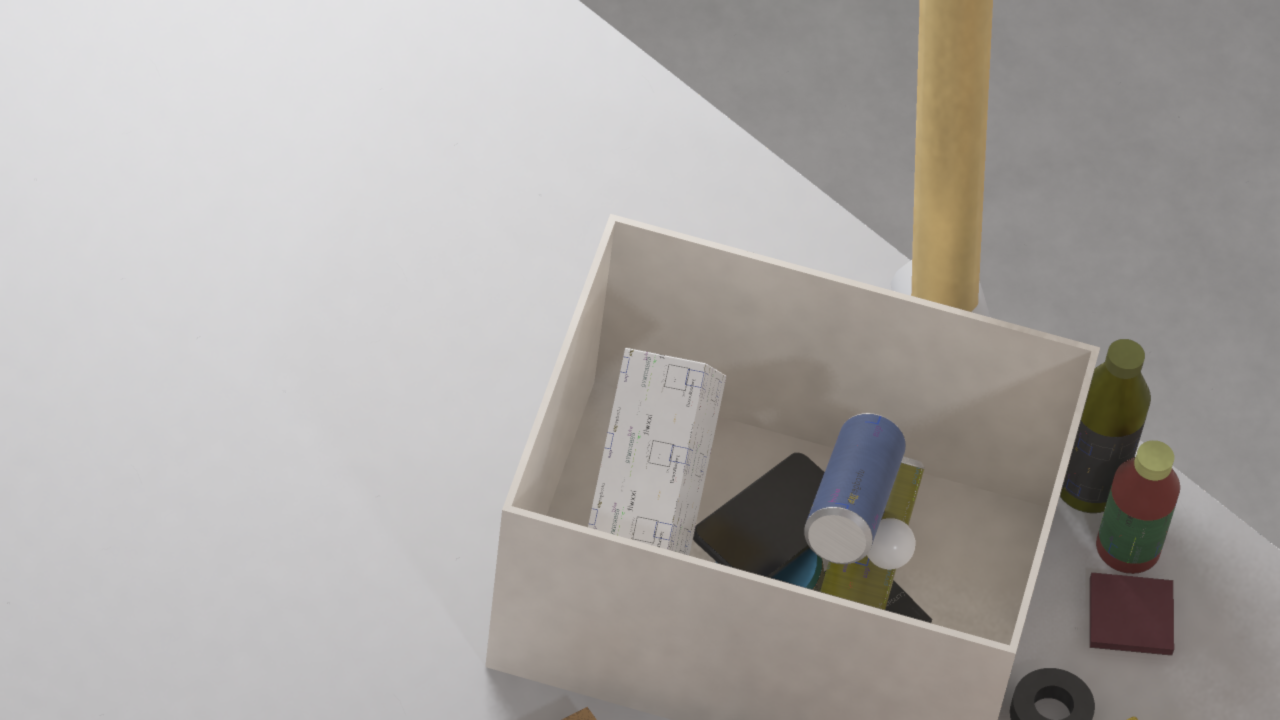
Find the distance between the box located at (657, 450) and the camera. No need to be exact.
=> 12 feet
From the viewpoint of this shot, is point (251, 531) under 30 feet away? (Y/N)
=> Y
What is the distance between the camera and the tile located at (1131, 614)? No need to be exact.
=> 12 feet
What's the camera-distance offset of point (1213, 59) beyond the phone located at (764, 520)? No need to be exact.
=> 4 feet
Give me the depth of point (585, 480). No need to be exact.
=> 12 feet
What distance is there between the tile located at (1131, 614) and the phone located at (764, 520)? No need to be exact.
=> 1 foot
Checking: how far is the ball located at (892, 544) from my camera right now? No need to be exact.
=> 12 feet
